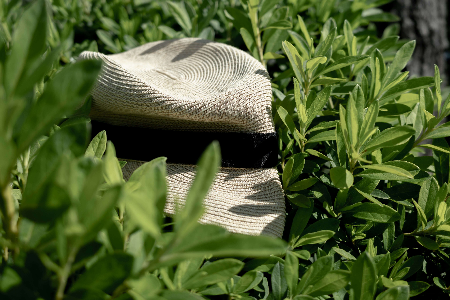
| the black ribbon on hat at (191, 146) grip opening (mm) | 32 |
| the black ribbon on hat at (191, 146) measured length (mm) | 182 |
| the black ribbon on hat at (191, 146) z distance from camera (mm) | 416 |
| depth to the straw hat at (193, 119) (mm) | 405 |
